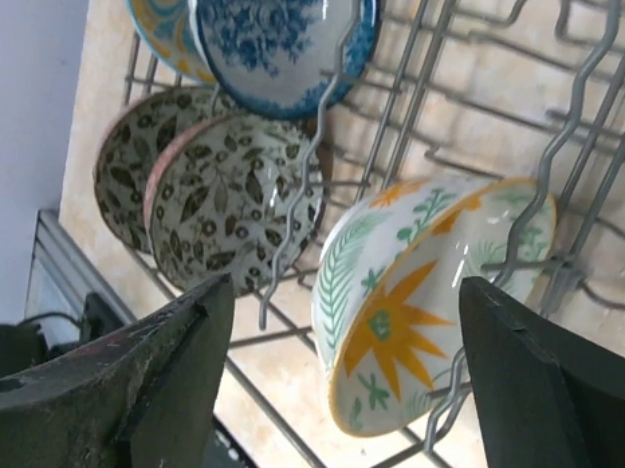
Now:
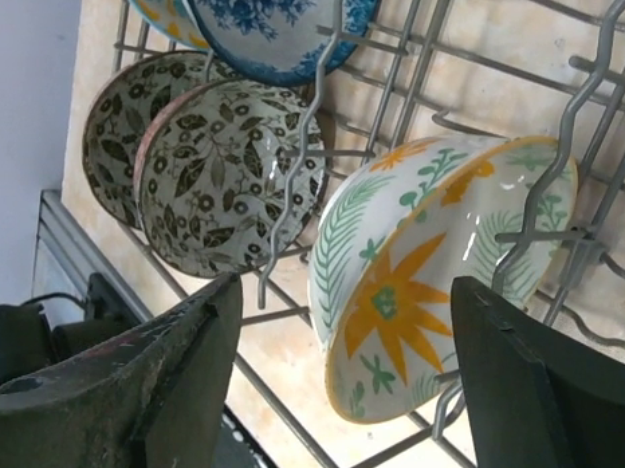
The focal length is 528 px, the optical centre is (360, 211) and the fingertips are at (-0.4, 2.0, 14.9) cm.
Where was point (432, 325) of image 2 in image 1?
[424, 345]
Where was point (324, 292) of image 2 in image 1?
[328, 316]
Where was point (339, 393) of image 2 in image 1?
[340, 408]
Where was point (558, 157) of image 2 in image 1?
[537, 196]
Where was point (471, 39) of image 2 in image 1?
[460, 81]
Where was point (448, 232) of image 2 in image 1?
[438, 260]
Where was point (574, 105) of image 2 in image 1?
[551, 150]
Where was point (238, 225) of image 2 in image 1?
[239, 249]
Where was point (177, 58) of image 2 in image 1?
[185, 92]
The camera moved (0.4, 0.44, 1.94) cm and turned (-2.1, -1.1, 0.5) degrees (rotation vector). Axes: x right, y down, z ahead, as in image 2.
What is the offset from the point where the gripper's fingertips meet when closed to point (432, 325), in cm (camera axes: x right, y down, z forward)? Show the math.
Match in image 1: (424, 345)
Lens distortion: small
Corrected for the turn = (424, 345) rotated by (2.1, 1.1, -0.5) degrees = (435, 324)
Disparity in x = 435 − 432 = 3 px, too small to triangulate
Estimated depth ≈ 23.0 cm
Right of the camera = (x − centre x) × depth / focal length = (432 − 360) × 23.0 / 528 = 3.1 cm
Down from the camera = (y − centre y) × depth / focal length = (325 − 211) × 23.0 / 528 = 5.0 cm
Offset = (right, down, depth) − fingertips = (3.1, 5.0, 23.0) − (-0.4, 2.0, 14.9) = (3.5, 3.0, 8.1) cm
If I closed now, would that point be between the fingertips? no
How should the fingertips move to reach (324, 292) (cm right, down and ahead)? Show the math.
Match in image 1: (328, 316)
Lens distortion: small, but the shift is too small to rely on once the turn is undone
Estimated depth ≈ 16.2 cm
Right of the camera = (x − centre x) × depth / focal length = (324 − 360) × 16.2 / 528 = -1.1 cm
Down from the camera = (y − centre y) × depth / focal length = (292 − 211) × 16.2 / 528 = 2.5 cm
Offset = (right, down, depth) − fingertips = (-1.1, 2.5, 16.2) − (-0.4, 2.0, 14.9) = (-0.7, 0.5, 1.3) cm
If I closed now, would that point be between the fingertips? maybe
